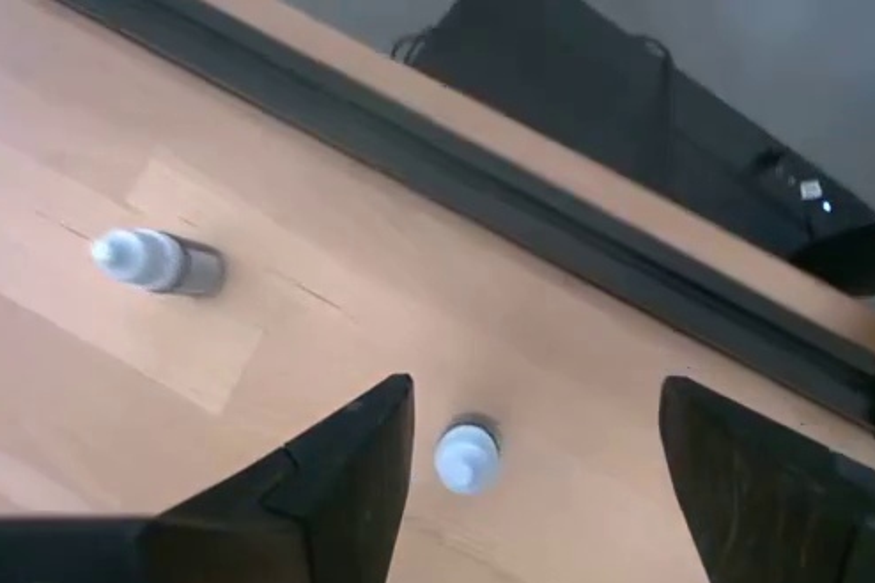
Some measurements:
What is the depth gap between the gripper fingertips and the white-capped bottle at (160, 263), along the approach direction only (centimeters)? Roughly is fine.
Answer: 6 cm.
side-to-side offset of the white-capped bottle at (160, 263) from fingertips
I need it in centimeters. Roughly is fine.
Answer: Left: 10 cm.
